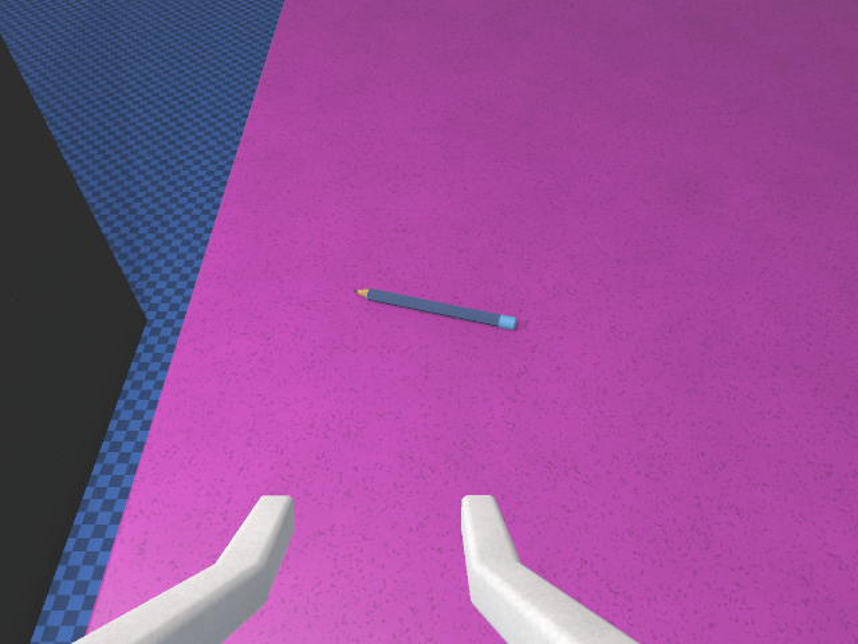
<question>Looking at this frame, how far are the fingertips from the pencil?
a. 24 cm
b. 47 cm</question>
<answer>a.</answer>
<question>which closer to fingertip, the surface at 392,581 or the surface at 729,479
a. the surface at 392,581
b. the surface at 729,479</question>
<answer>a.</answer>
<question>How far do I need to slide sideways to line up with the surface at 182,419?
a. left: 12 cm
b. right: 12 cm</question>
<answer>a.</answer>
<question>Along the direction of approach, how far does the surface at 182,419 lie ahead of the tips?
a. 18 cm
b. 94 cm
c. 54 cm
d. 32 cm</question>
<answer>a.</answer>
